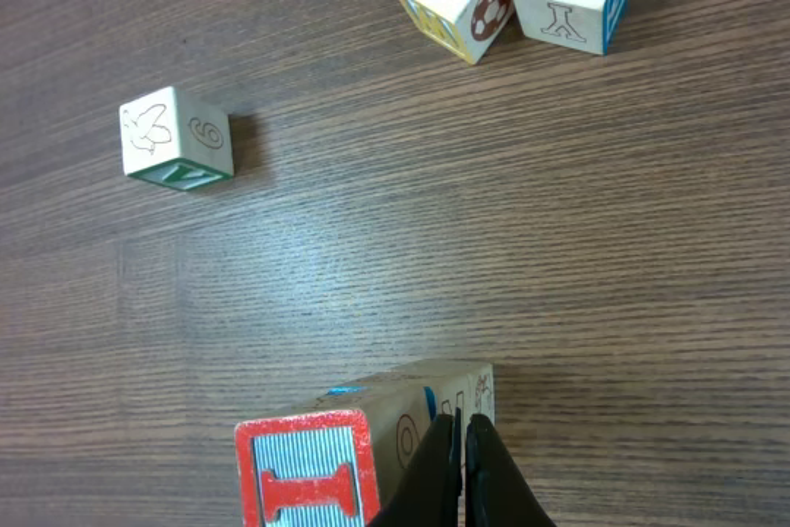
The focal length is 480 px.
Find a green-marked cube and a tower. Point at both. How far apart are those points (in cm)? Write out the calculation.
Green-marked cube: pixel (179, 139), depth ≈ 18.5 cm
Tower: pixel (366, 426), depth ≈ 8.5 cm
Difference across the image ≈ 12.1 cm
Depth difference = 18.5 − 8.5 = 10.0 cm
Total distance = √(difference across the image² + depth difference²) = √(12.1² + 10.0²) = 15.7 cm
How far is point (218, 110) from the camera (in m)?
0.209
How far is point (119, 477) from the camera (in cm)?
21.6
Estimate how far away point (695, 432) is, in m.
0.151
